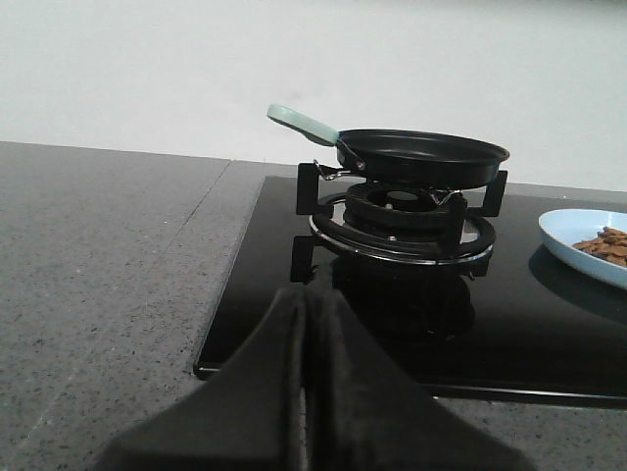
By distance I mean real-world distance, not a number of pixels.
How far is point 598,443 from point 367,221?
24.2 centimetres

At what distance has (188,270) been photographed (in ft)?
1.207

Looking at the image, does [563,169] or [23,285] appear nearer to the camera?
[23,285]

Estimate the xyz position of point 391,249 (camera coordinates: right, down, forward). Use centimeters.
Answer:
(6.4, 3.0, 39.6)

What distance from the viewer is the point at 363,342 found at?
0.092 m

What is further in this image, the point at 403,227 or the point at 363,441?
the point at 403,227

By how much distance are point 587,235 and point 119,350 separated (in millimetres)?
443

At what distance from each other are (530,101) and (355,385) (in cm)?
73.0

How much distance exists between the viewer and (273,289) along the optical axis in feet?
1.116

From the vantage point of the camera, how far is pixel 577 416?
24.7cm

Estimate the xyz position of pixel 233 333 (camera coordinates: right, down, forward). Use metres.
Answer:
(-0.048, 0.070, 0.284)

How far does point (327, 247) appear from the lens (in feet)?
1.373

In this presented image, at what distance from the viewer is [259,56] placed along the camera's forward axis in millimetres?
685

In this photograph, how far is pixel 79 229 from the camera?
0.429 meters

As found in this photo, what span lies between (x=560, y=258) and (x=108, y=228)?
396 millimetres

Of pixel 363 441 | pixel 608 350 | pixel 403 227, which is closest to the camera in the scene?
pixel 363 441

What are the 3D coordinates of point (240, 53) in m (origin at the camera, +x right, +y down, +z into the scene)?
(-0.105, -0.227, 0.683)

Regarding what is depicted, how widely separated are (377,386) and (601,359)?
27.3 cm

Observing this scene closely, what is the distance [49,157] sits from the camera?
66.0cm

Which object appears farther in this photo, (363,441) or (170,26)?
(170,26)

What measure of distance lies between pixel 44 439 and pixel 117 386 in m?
0.040

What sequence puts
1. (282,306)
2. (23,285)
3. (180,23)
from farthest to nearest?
1. (180,23)
2. (23,285)
3. (282,306)

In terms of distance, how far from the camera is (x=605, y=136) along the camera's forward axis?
0.726 meters
